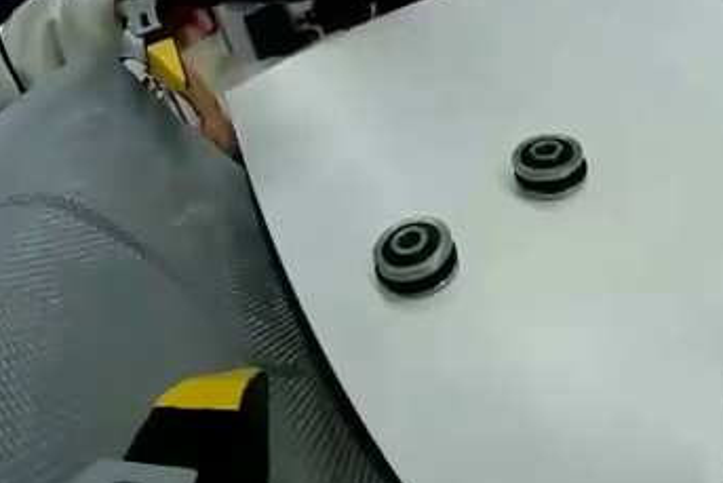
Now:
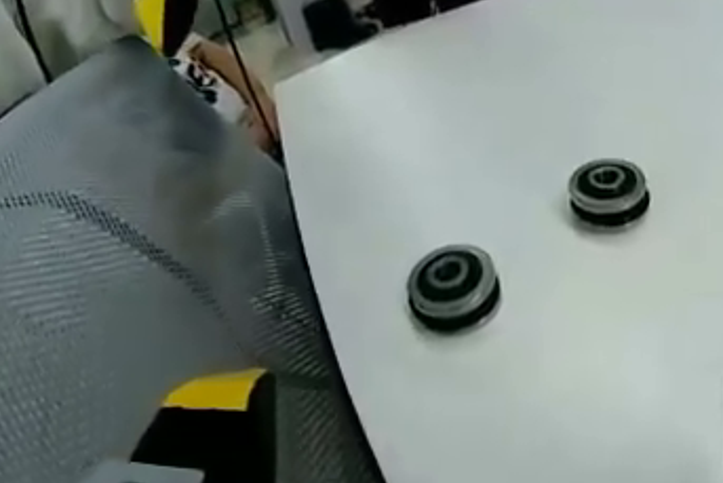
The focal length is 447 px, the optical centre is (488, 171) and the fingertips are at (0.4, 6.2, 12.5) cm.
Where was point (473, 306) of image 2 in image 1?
[432, 269]
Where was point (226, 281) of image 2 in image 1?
[203, 271]
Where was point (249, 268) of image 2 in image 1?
[221, 270]
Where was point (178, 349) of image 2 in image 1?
[167, 332]
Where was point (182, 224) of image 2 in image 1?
[159, 222]
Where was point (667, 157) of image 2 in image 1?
[604, 135]
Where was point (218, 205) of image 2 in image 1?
[188, 206]
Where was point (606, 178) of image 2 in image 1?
[546, 150]
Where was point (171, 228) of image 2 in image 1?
[150, 226]
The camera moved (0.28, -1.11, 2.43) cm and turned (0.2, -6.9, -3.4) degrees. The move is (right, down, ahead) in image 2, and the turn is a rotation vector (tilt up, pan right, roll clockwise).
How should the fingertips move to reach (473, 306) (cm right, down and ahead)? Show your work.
Same point in image 1: (432, 269)
Lens distortion: small
Without the rotation = (432, 269) rotated by (-0.2, 6.9, 3.4) degrees = (480, 268)
Shift in y = 268 - 306 = -38 px
Pixels from centre = 268 - 171 = 97 px
Depth = (focal length * move down - pixels from centre * move ahead) / shift = (447 * (-1.11) - 97 * 2.43) / (-38) = (-496.17 - 235.71) / (-38) = -731.88 / (-38) = 19.3 cm
Right of the camera ~ -0.7 cm
Down from the camera ~ 6.0 cm
Offset = (right, down, depth) - fingertips = (-0.7, 6.0, 19.3) - (0.4, 6.2, 12.5) = (-1.1, -0.2, 6.8) cm
Would closing now pinch that exact spot? no
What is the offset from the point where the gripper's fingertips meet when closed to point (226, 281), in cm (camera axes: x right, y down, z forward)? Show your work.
Same point in image 1: (203, 271)
Lens distortion: too large to triangulate
Depth ~ 21.2 cm
Right of the camera ~ -14.5 cm
Down from the camera ~ 6.1 cm
Offset = (right, down, depth) - fingertips = (-14.5, 6.1, 21.2) - (0.4, 6.2, 12.5) = (-14.9, -0.1, 8.7) cm
Would closing now pinch that exact spot? no
